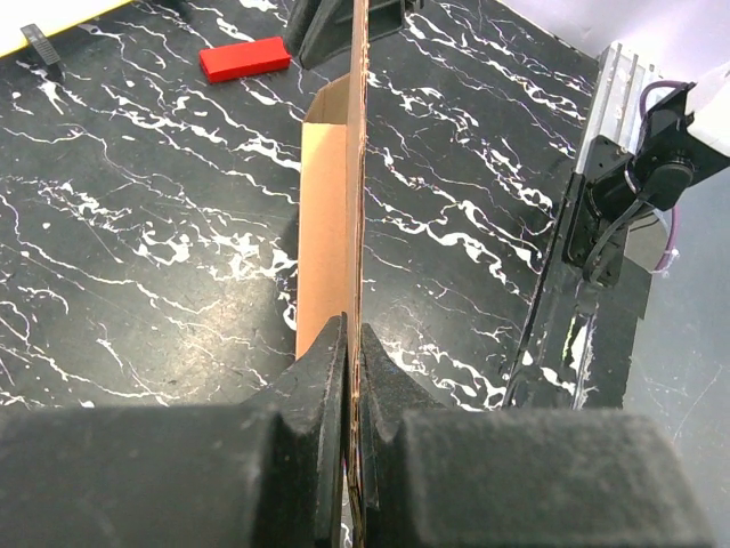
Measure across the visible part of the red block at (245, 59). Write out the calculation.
Actual size ≈ 3.3 cm
Edge pixels: (242, 42), (248, 74)
Size in the image = √((248 - 242)² + (74 - 42)²) = 33 px
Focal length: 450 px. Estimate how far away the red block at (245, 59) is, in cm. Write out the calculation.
Depth = focal length × actual size / size in the image = 450 × 3.3 / 33 = 45.0 cm
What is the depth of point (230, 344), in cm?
36.0
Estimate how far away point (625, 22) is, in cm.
61.8
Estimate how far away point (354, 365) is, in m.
0.112
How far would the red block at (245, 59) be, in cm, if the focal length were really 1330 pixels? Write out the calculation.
Depth = focal length × actual size / size in the image = 1330 × 3.3 / 33 = 133.0 cm
